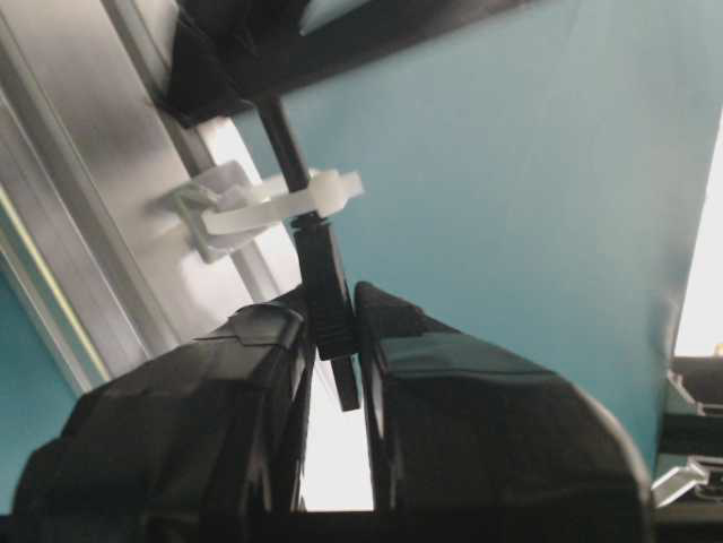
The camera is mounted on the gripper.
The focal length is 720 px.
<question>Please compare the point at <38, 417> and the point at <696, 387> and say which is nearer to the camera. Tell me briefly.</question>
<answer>The nearer one is the point at <38, 417>.</answer>
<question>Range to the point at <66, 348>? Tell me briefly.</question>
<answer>Its depth is about 16.1 centimetres.</answer>
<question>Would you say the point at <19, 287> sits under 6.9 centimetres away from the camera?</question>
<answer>no</answer>
